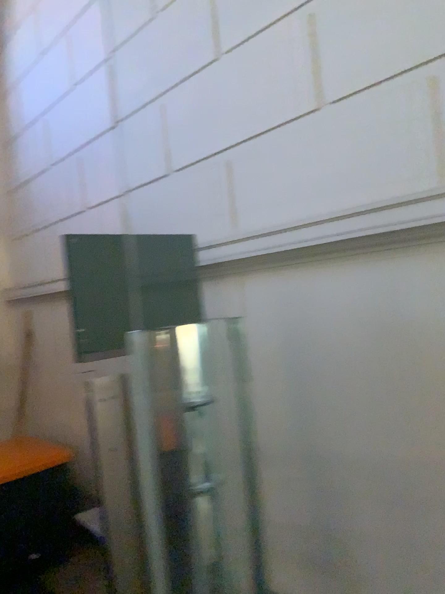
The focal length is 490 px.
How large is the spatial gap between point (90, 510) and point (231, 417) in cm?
67

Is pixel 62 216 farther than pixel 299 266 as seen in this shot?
Yes

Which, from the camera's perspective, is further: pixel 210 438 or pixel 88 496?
pixel 88 496

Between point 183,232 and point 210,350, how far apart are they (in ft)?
1.86

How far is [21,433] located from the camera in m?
3.73

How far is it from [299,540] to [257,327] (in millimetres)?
852

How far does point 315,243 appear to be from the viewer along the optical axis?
1764 mm

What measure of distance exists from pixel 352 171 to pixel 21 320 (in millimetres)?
2922

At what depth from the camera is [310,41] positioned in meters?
1.83

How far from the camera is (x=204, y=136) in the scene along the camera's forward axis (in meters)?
2.25

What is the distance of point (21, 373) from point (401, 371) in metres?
3.06

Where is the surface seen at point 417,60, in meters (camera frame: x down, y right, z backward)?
(-0.71, 0.60, -1.52)

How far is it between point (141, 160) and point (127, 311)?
1.23 metres

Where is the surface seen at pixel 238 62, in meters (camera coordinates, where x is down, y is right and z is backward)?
(-0.97, 0.07, -2.11)

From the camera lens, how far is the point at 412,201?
1505 millimetres

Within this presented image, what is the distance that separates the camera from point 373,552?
1.74 metres

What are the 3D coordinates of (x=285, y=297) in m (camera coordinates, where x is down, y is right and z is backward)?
(0.03, 0.25, -1.96)

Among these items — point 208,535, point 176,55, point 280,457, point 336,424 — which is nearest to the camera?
point 336,424

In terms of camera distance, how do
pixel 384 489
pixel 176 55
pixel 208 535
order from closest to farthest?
1. pixel 384 489
2. pixel 208 535
3. pixel 176 55

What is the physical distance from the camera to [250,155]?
2.12 metres

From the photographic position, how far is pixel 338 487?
184 centimetres

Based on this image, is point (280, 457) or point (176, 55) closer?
point (280, 457)

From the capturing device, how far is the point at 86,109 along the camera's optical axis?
119 inches
